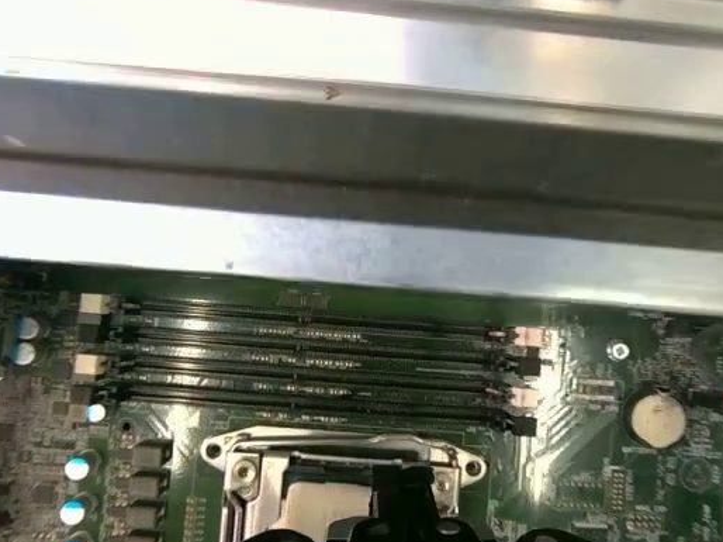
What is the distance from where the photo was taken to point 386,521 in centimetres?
11.5

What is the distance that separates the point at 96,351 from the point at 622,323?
7.42 inches

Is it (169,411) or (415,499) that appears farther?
(169,411)

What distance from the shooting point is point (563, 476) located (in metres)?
0.203

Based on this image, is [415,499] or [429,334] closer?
[415,499]

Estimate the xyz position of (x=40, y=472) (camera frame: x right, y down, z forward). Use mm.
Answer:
(-114, 72, 196)

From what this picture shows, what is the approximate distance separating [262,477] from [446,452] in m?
0.066

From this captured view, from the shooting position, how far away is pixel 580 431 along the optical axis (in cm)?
20.5

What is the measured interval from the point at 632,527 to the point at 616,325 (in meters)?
0.074

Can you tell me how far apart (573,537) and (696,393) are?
0.129 metres

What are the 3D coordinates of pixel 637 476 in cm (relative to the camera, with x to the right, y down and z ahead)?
(10.3, 7.6, 20.4)

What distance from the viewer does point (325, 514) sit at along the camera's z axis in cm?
19.1

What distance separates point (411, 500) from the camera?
0.133 m

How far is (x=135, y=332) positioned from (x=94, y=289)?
0.071 feet

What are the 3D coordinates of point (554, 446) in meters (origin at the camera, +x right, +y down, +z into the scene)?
(0.071, 0.065, 0.204)

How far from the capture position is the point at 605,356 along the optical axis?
0.207 m

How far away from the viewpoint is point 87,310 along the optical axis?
0.605 ft

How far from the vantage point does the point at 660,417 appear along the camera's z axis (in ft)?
0.657

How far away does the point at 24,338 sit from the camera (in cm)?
19.4

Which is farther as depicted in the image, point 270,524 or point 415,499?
point 270,524

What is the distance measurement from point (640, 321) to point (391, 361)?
0.314 ft
